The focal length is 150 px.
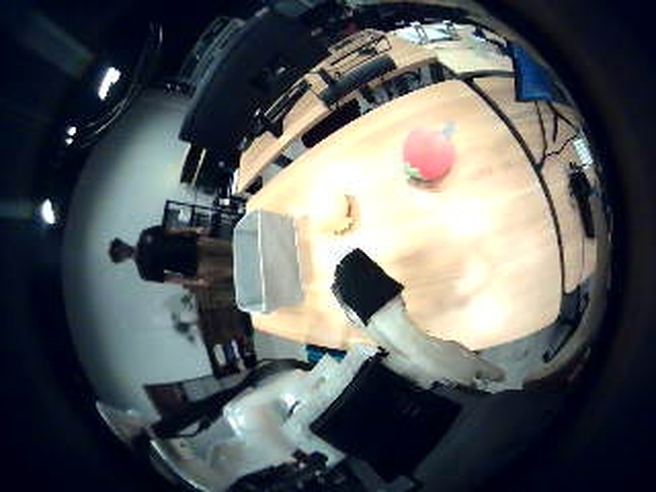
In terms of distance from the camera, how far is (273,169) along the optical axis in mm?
2286

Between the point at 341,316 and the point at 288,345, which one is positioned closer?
the point at 341,316

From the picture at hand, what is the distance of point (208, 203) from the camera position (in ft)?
8.24

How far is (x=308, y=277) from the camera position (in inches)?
20.79

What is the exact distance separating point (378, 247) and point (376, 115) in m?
0.44

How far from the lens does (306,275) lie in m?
0.53

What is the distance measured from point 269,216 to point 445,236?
516 millimetres

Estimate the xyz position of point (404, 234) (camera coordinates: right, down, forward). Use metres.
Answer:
(0.187, -0.018, 0.353)

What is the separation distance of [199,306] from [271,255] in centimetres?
218.0

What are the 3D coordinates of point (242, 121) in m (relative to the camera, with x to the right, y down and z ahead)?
(-0.482, -0.680, 0.655)

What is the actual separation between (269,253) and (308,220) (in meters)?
0.18

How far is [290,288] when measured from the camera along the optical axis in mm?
496

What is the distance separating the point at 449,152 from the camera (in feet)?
0.79

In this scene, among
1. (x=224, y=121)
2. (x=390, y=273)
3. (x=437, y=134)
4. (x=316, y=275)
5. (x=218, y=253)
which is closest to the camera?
(x=437, y=134)

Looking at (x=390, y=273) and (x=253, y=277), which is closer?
(x=390, y=273)

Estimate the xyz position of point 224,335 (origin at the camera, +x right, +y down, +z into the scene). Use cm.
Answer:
(-158.0, 141.7, 183.3)

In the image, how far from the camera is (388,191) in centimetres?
38.6

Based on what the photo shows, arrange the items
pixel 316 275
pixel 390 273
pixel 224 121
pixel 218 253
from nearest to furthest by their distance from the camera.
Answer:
pixel 390 273 < pixel 316 275 < pixel 224 121 < pixel 218 253

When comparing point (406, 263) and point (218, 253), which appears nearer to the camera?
point (406, 263)

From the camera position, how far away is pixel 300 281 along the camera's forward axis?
0.54 meters

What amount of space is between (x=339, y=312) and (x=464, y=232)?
396mm

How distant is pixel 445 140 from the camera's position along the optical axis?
0.23 meters

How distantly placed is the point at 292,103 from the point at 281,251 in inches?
29.85
